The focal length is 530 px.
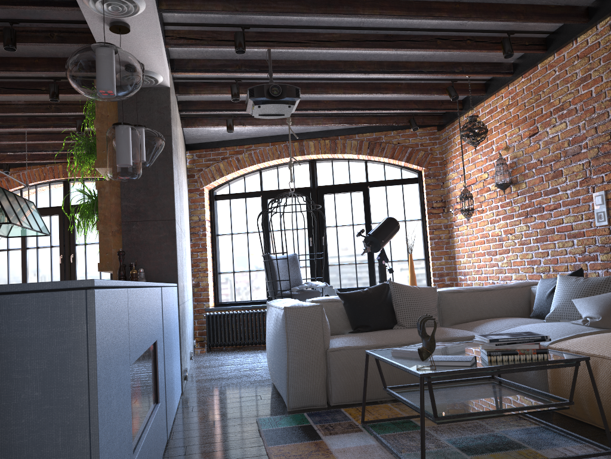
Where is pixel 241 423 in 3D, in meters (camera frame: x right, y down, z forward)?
(-0.37, 1.11, 3.09)

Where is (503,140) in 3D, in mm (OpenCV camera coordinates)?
(1990, -923, 5307)

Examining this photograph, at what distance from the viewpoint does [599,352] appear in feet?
8.43

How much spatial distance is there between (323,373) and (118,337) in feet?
6.77

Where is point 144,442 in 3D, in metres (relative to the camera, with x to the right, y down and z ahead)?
(-0.58, 0.76, 1.91)

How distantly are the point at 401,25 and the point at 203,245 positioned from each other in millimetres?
4013

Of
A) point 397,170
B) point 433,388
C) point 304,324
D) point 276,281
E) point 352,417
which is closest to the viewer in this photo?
point 433,388

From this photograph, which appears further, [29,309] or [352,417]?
[352,417]

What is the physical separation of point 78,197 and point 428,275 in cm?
4025

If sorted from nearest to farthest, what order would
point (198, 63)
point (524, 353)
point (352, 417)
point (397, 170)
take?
point (524, 353)
point (352, 417)
point (198, 63)
point (397, 170)

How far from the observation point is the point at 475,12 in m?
3.83

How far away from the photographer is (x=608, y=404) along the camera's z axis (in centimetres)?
244

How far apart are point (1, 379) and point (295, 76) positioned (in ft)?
14.1

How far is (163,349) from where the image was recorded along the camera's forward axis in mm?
2801

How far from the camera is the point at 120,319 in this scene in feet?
5.02

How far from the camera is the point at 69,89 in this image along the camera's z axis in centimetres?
478

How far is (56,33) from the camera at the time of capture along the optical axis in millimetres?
3806

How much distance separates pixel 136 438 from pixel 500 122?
15.4 ft

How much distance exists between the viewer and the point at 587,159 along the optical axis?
164 inches

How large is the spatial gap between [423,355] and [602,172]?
270 centimetres

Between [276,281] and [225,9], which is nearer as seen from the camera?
[225,9]

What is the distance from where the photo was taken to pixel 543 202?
4.73 meters
